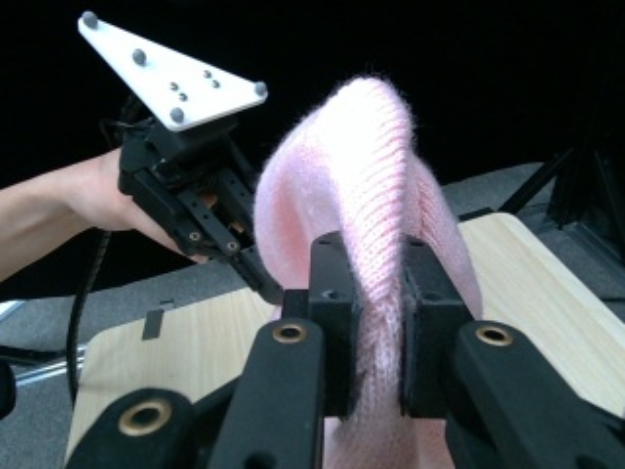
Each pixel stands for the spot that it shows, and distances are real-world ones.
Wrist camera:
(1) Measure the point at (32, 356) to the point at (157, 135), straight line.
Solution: 140 cm
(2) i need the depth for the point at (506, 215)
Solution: 59 cm
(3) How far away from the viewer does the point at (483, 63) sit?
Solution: 116 cm
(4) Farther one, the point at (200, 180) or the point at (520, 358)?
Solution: the point at (200, 180)
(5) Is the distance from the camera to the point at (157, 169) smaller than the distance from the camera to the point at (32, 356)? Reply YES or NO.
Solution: YES
